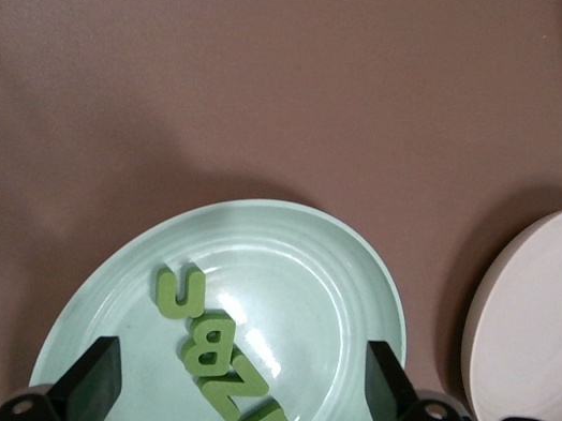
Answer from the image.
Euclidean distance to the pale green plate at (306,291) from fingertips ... 8.1 centimeters
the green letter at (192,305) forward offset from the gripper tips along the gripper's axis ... 4.3 centimeters
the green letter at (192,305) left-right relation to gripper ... Left
